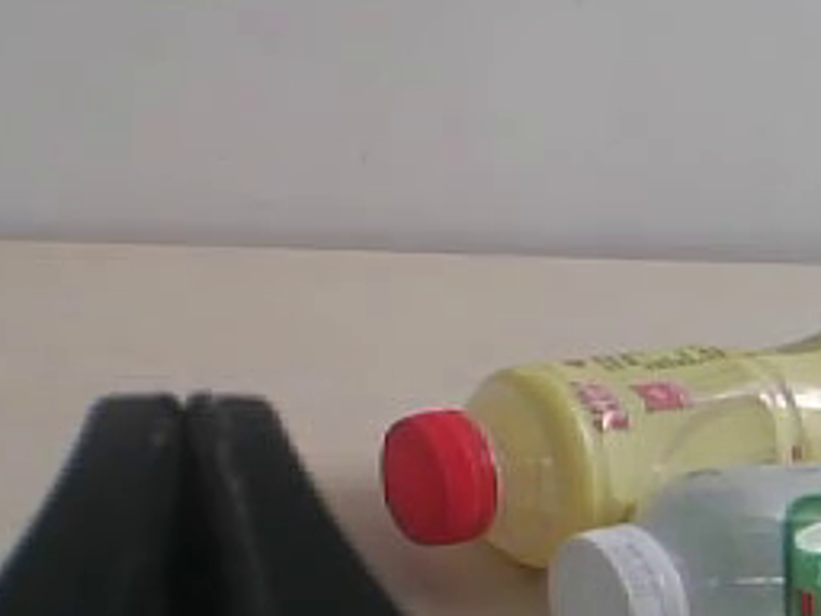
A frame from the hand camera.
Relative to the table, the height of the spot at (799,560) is 0.055 m.
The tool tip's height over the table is 0.236 m.
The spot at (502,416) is 0.050 m above the table.
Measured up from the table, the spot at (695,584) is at 0.047 m.
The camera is 0.305 m above the table.
